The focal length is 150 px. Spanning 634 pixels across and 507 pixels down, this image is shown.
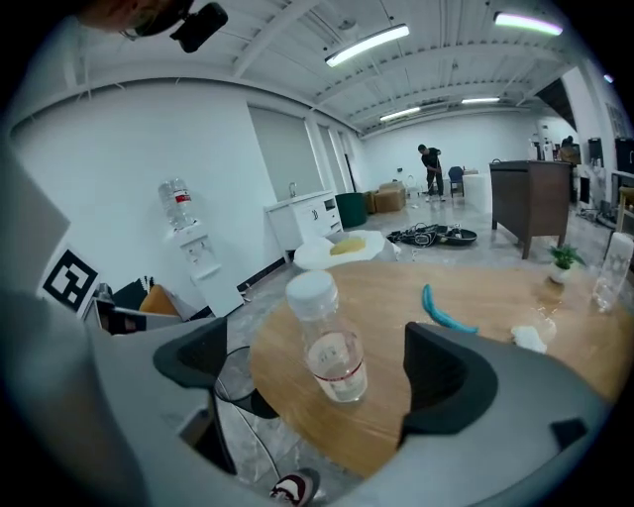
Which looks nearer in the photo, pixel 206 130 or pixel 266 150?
pixel 206 130

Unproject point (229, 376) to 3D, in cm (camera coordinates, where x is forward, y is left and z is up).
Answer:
(61.6, 47.3, -70.6)

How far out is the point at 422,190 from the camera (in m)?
4.405

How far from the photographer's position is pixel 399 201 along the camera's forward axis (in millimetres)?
3187

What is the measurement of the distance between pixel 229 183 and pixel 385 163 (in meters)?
5.438

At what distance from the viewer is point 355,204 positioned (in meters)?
2.655

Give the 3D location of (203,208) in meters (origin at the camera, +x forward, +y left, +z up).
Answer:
(1.279, 1.114, 0.419)

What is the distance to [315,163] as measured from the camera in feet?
9.770

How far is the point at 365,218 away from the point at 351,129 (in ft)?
12.442

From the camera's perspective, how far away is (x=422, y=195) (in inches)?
174.16

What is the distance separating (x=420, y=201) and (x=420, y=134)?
100.17 inches

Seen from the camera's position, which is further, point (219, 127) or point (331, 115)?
point (331, 115)

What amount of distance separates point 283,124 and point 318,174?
1.238m

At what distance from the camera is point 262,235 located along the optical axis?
181.3 cm

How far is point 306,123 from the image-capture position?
2.751 metres

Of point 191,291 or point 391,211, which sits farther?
point 391,211

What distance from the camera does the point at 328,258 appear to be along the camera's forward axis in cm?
116.2

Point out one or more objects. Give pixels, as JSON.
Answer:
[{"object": "clear bottle", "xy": [326, 342]}]
